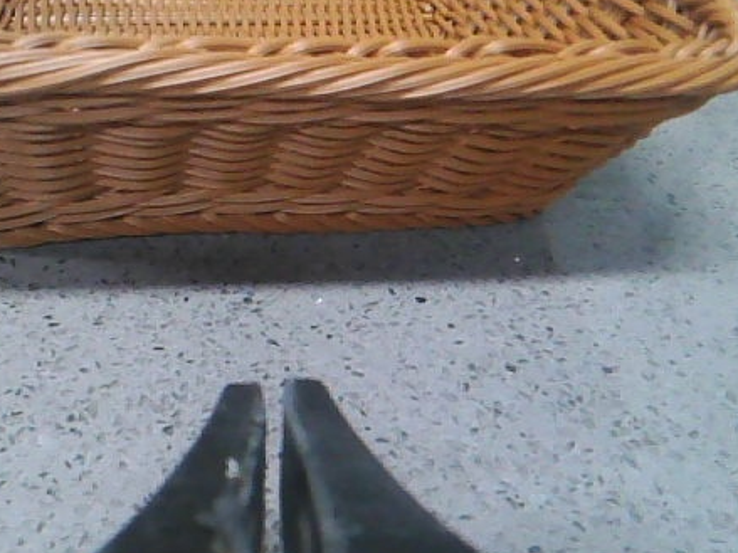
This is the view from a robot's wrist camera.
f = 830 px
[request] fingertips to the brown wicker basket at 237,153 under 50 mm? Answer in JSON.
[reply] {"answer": false}
